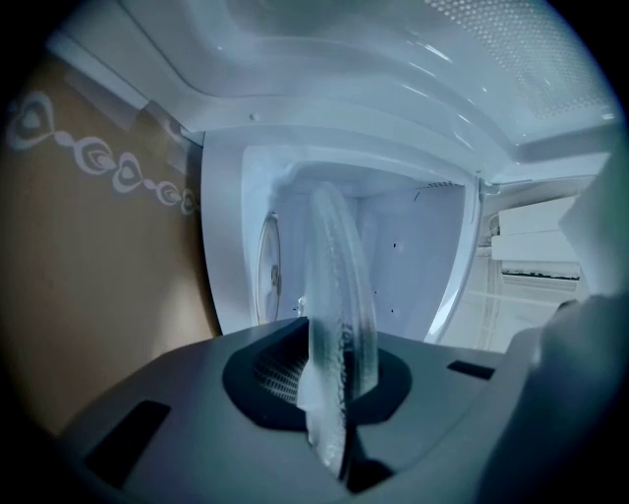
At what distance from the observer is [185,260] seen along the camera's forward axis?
3.30 inches

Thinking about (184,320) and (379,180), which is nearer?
(184,320)

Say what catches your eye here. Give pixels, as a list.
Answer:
- plate (339, 316)

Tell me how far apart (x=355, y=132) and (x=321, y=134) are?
0.017 meters

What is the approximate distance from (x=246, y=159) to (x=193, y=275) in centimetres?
8.9

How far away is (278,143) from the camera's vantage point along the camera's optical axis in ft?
0.235

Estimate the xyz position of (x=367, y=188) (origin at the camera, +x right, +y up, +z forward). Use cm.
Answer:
(9.1, 10.3, 23.7)

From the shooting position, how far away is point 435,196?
0.121 metres

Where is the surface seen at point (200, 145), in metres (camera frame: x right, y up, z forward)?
(-0.068, 0.062, 0.066)

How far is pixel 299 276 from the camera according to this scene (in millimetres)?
352

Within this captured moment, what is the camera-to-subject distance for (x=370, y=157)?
0.265 ft

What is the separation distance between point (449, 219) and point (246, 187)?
0.168 m

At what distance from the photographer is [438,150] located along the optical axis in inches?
2.38

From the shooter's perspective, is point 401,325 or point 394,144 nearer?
point 394,144

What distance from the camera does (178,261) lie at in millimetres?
77

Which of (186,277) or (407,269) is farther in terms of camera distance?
(407,269)

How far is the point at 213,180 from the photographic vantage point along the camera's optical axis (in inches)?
2.83

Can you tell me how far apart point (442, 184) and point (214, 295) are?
20.7cm
